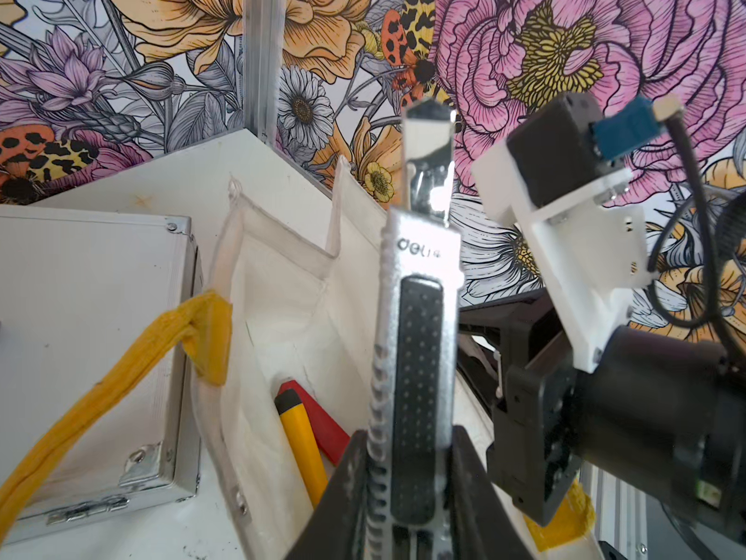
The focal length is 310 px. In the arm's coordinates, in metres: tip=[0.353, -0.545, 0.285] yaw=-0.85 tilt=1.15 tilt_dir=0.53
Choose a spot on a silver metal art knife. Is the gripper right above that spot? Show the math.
Silver metal art knife: at (420, 338)
Where the gripper would land: (410, 449)
Gap right in the image ≈ -0.010 m, after correcting for the viewing angle (in raw pixels, the point is right of the landing spot)
Gap up in the image ≈ 0.018 m
Image right, in the arm's axes = (cos(yaw), sin(yaw)) = (cos(-0.85), sin(-0.85)) = (0.660, -0.751)
Image up, in the arm's axes = (-sin(yaw), cos(yaw)) = (0.751, 0.660)
Move = gap right × image right + gap up × image up = -0.010 × (0.660, -0.751) + 0.018 × (0.751, 0.660) = (0.007, 0.019) m
Target = tip + move = (0.353, -0.545) + (0.007, 0.019) = (0.360, -0.526) m
Distance to move = √(0.007² + 0.019²) = 0.02025 m
Lined up (within 0.02 m)? 0.02025 ≥ 0.02, so no
